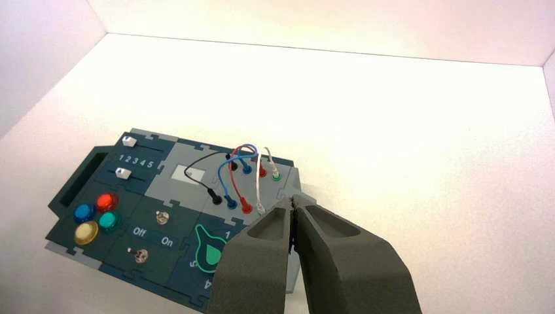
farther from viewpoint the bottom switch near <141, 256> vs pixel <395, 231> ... Pixel <395, 231>
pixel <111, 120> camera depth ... 63 cm
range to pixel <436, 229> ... 40 cm
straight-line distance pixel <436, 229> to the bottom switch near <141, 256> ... 41 cm
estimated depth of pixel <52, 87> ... 74 cm
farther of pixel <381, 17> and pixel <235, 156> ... Pixel <381, 17>
